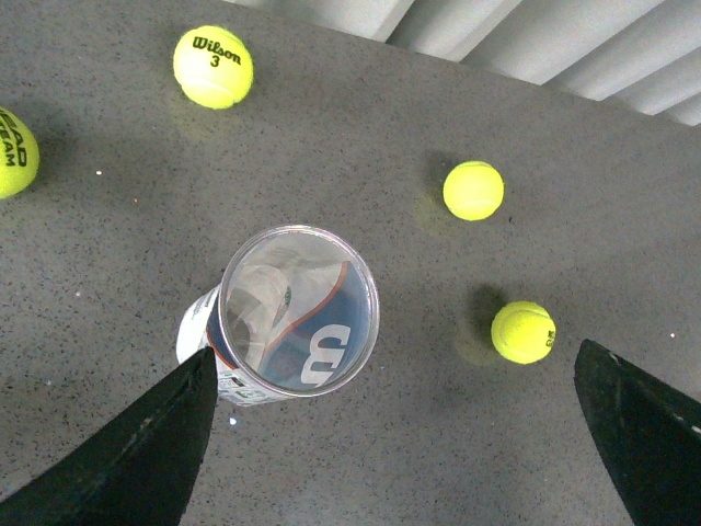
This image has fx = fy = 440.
### Gripper pointing at the can at (288, 322) with under 5 cm of offset from its axis?
no

### Ignoring left-right and up-down, how far ahead of the fingers along the gripper's axis is the can at (288, 322)? (in centimetres)
8.9 cm

